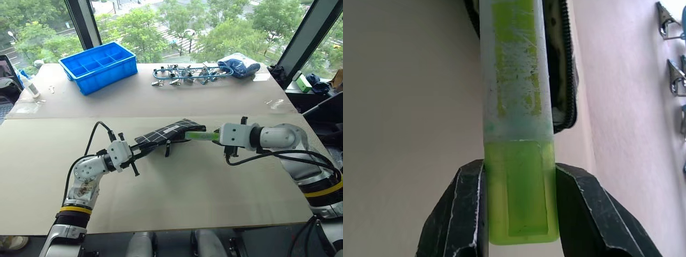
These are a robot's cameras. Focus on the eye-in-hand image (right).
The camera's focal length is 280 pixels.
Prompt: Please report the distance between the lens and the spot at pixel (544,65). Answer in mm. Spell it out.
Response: Ninety-nine millimetres

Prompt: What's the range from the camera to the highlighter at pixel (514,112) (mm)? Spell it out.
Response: Ninety-two millimetres

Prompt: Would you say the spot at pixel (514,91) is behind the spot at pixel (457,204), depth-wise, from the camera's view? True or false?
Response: True

